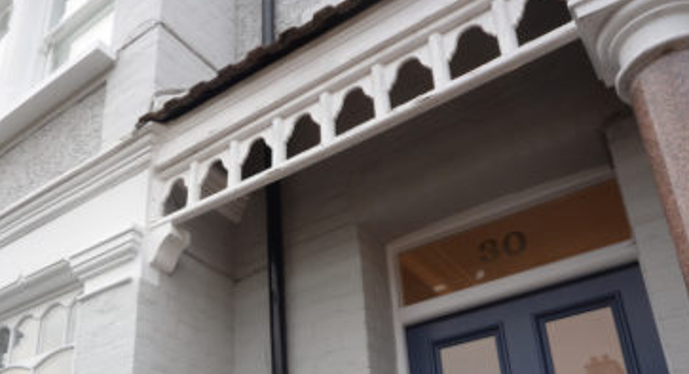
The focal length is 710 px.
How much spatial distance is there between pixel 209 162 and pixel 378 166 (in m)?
0.95

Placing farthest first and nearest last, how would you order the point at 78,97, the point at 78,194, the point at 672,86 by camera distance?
the point at 78,97 > the point at 78,194 > the point at 672,86

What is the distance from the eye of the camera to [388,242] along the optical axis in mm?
4168

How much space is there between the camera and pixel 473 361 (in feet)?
12.1

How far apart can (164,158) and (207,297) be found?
842mm

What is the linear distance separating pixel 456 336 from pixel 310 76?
4.99 feet

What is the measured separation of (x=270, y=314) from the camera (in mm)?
3851

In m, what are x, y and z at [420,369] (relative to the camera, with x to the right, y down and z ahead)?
(0.38, 0.96, 3.79)

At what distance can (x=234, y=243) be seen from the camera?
4391mm

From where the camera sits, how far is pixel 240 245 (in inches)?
173

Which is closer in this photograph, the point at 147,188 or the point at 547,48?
the point at 547,48

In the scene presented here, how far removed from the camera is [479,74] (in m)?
2.94

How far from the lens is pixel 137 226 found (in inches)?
151

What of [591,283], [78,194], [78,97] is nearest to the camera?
[591,283]

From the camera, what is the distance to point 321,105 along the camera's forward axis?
346cm

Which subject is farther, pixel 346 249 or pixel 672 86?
pixel 346 249

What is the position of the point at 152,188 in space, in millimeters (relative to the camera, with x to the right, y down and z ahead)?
(-1105, 5, 3966)

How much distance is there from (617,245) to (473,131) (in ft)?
2.86

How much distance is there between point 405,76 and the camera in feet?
13.6

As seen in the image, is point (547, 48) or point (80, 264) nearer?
point (547, 48)

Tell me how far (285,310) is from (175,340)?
63cm

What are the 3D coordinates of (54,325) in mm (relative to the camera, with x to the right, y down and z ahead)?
(-1845, 872, 4187)

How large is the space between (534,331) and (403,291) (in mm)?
748
